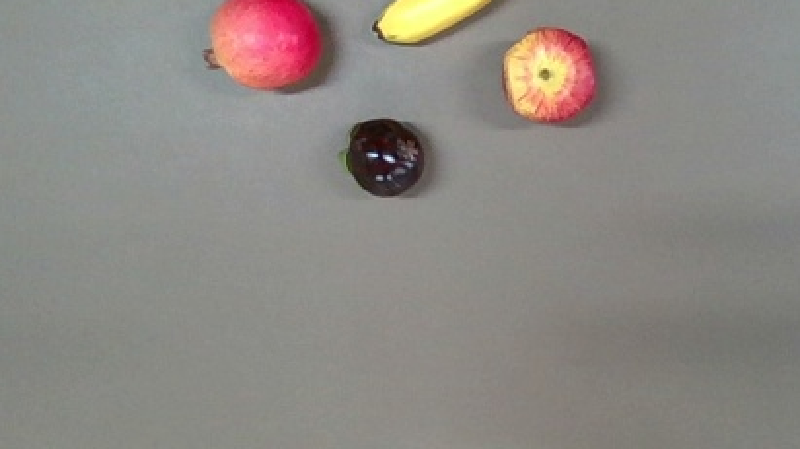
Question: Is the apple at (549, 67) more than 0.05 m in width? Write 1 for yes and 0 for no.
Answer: 1

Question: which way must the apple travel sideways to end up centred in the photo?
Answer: Left

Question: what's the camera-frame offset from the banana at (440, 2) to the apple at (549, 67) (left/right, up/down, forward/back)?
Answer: Right: 0.079 m, down: 0.052 m and back: 0.019 m

